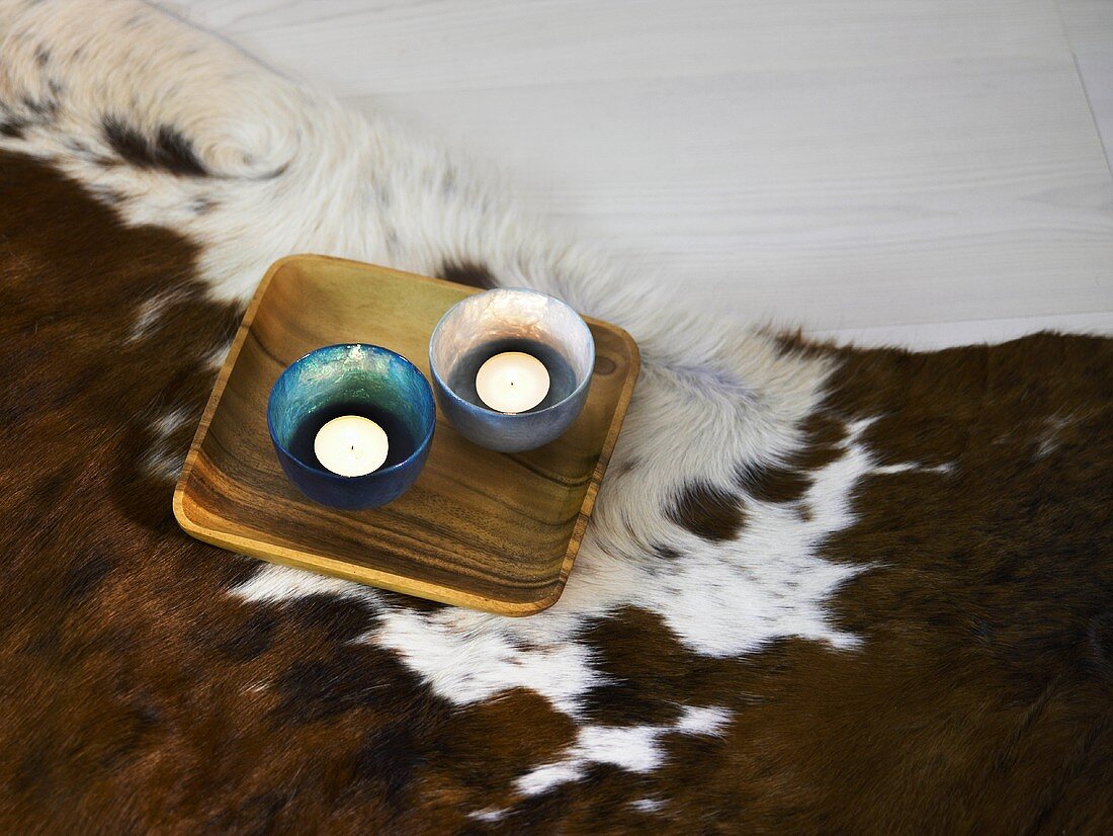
1. the grey ceramic candle holder at 511,334, width
~8.2 centimetres
2. I'm about to grab the blue glazed candle holder at 365,399. How wide is it?
~8.1 centimetres
3. What's the minimum gripper opening that fits around the tea light candle at 351,445?
~3.7 centimetres
4. the square wooden tray broader than 27 centimetres
no
